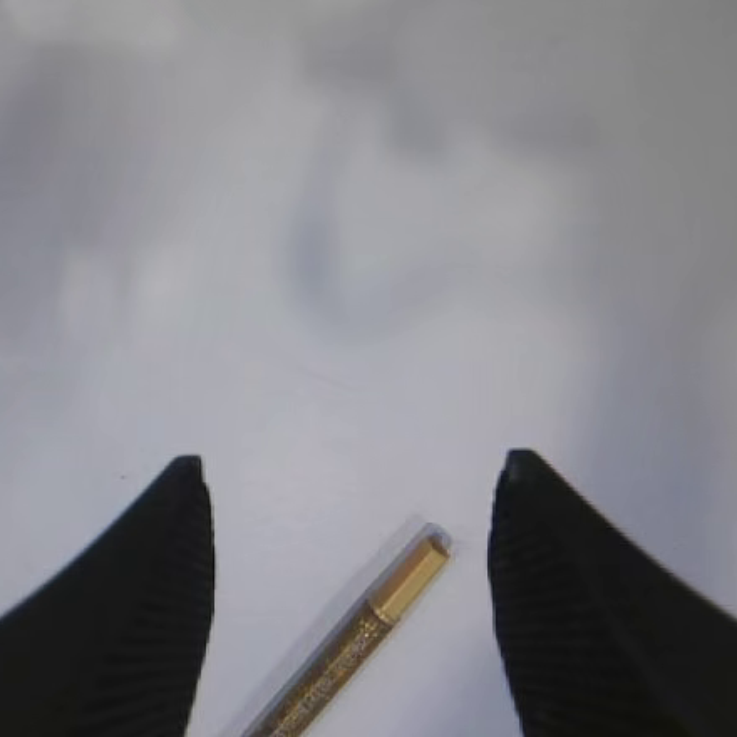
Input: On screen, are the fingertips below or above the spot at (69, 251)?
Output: below
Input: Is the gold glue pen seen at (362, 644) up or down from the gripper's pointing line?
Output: down
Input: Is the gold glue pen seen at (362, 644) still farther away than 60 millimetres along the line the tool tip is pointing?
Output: yes
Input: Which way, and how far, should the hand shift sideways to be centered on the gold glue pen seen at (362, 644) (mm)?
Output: 7 right
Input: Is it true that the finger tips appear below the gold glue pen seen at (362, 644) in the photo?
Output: no
